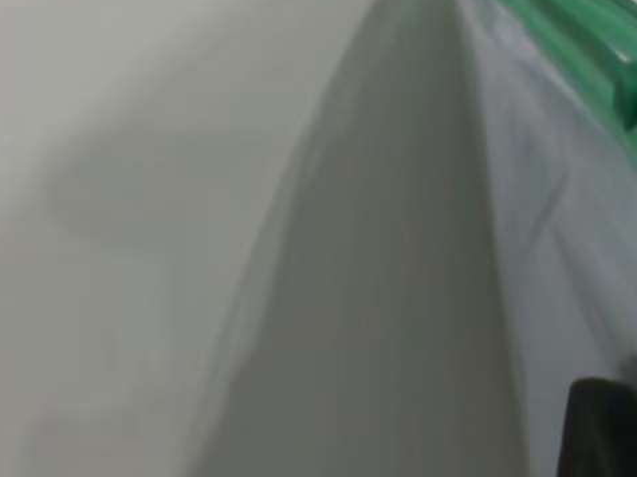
In this image, the depth of point (150, 322) is roughly two hundred nineteen millimetres.
In this image, the depth of point (91, 172) is roughly two hundred thirty millimetres.
In this image, the depth of point (15, 125) is roughly two hundred twenty-seven millimetres.
In this image, the depth of point (90, 269) is roughly two hundred eighteen millimetres.
In this image, the depth of point (146, 256) is roughly two hundred twenty-seven millimetres.
